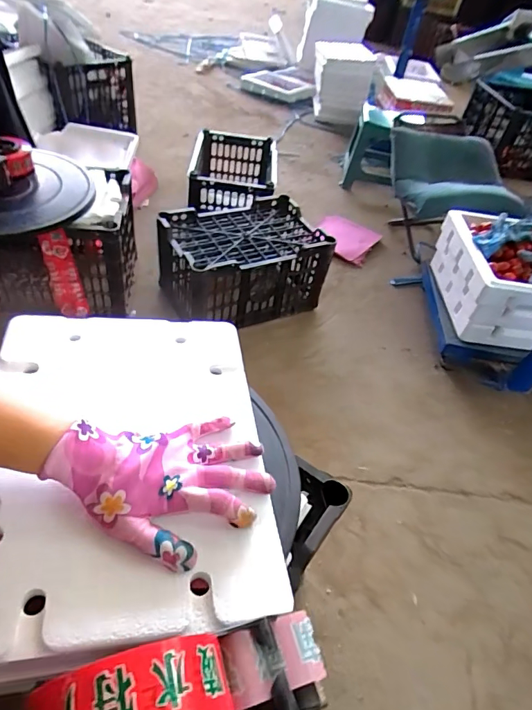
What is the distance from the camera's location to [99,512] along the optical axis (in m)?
0.334

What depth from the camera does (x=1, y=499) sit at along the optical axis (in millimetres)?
344

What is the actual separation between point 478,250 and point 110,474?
1.069 m

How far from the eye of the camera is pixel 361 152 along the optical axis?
1.992 metres

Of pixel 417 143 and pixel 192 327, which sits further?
pixel 417 143

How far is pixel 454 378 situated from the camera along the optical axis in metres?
1.202

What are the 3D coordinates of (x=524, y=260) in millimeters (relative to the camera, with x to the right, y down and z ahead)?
(624, -227, 1103)

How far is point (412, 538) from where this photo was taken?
83.6cm

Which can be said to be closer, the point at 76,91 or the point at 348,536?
the point at 348,536

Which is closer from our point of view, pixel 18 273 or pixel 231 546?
pixel 231 546

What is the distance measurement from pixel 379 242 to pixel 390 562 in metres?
1.154

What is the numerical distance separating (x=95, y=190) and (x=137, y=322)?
26.48 inches

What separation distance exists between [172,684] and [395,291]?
138.9cm

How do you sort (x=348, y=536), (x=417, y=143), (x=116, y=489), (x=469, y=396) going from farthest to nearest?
1. (x=417, y=143)
2. (x=469, y=396)
3. (x=348, y=536)
4. (x=116, y=489)

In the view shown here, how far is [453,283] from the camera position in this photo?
1.212m

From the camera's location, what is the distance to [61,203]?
1034 mm

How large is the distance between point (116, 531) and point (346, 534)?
0.593m

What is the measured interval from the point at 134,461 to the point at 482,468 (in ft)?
2.915

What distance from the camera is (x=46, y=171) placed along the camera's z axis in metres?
1.073

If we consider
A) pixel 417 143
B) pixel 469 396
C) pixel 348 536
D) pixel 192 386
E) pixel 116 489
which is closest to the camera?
pixel 116 489

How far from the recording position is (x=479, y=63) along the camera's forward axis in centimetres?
207.2

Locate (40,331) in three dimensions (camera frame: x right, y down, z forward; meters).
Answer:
(-0.251, -0.026, 0.479)

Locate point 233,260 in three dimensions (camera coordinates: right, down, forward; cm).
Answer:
(-7.8, -21.7, 103.0)
